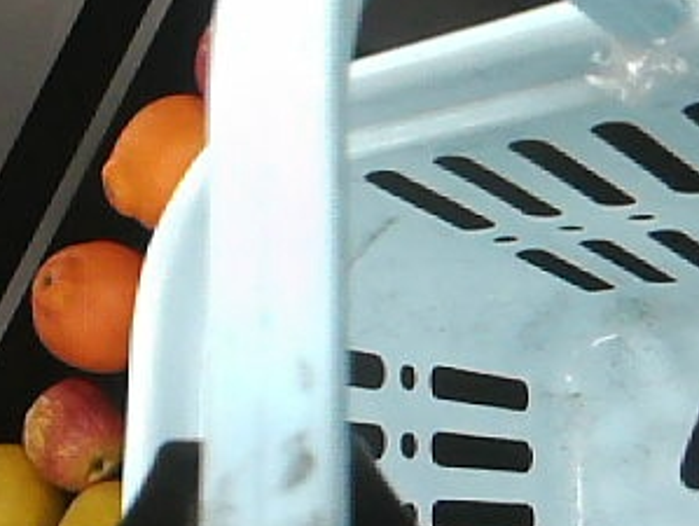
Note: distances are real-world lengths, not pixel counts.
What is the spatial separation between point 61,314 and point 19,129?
0.650ft

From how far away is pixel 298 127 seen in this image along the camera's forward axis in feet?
0.300

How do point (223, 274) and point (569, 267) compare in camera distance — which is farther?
point (569, 267)

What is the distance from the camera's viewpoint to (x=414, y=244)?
0.270 meters

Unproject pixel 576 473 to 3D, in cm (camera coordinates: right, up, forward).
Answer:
(6.2, -5.8, 32.9)

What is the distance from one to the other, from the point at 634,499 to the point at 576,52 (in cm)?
16.4

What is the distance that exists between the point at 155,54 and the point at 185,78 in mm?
31

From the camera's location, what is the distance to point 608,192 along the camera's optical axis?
26.0cm

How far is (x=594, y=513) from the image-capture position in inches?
12.77

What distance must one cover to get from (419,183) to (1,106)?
34.20 inches

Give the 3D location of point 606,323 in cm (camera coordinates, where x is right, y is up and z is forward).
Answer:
(7.2, -1.7, 33.1)

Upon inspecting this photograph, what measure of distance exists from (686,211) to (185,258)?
0.374 feet

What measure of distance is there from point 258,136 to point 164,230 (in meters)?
0.127

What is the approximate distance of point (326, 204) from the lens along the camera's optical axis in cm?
8.9

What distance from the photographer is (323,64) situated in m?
0.092

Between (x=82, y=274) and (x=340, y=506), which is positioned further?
(x=82, y=274)

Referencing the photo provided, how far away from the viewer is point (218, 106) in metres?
0.096

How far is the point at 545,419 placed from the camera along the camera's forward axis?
33.1cm

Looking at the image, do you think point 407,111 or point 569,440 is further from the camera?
point 569,440

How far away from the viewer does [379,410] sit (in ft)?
0.927

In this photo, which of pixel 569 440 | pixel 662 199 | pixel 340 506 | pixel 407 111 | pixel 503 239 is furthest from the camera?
pixel 569 440

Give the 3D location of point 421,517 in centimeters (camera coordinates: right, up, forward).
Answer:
(1.8, -6.4, 29.3)

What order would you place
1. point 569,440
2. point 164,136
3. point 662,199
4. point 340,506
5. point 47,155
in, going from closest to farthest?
point 340,506 → point 662,199 → point 569,440 → point 164,136 → point 47,155
